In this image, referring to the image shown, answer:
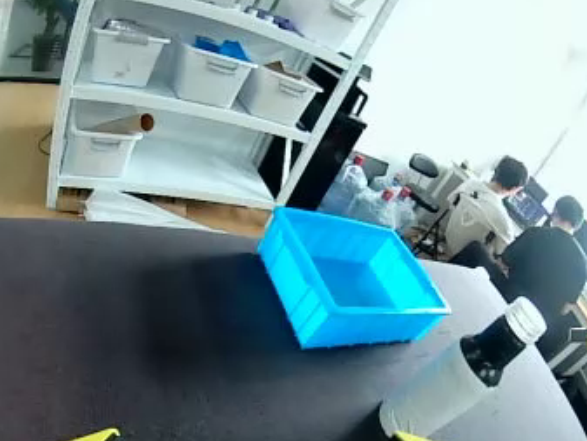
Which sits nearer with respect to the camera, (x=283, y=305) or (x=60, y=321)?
(x=60, y=321)

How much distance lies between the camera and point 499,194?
6.594 feet

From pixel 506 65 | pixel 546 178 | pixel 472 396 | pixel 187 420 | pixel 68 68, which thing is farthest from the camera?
pixel 546 178

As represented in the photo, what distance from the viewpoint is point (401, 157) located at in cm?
265.4

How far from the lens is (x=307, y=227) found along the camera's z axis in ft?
1.610

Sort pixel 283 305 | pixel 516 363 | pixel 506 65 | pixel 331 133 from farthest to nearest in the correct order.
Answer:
pixel 506 65, pixel 331 133, pixel 516 363, pixel 283 305

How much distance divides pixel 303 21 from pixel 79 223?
4.473ft

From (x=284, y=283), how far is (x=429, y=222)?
2.300 metres

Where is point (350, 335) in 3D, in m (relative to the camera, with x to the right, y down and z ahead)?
(0.068, 0.130, 0.404)

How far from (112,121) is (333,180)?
1.192 m

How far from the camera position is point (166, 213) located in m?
1.515

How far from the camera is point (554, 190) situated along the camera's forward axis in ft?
9.218

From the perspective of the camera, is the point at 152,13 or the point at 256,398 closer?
the point at 256,398

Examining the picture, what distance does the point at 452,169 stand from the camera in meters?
2.621

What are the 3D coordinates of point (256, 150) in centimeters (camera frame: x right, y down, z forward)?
(-20.3, -40.8, 210.4)

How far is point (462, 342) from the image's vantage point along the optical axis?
30.7 cm

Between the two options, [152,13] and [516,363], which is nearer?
[516,363]

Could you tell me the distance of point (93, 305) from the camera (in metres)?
0.302

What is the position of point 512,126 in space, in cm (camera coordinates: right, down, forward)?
(190.4, -91.7, 273.3)

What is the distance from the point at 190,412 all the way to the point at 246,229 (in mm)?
1577

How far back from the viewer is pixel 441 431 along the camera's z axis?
376mm

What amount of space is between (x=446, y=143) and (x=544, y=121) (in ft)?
3.929

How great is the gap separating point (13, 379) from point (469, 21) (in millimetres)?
2882
